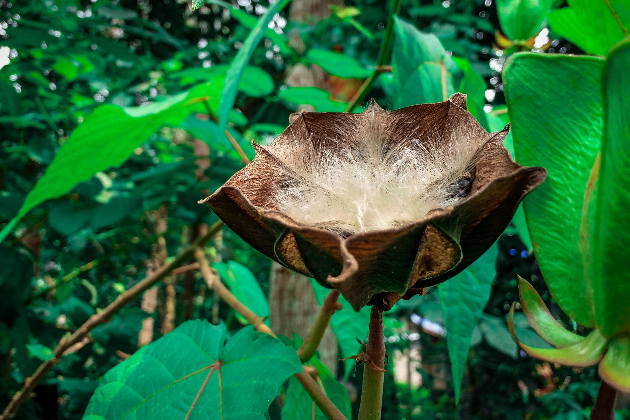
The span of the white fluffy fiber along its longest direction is 4.5 cm.
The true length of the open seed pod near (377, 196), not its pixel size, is 7.2 cm.
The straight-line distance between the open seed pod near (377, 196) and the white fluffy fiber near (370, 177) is 1.0 cm.
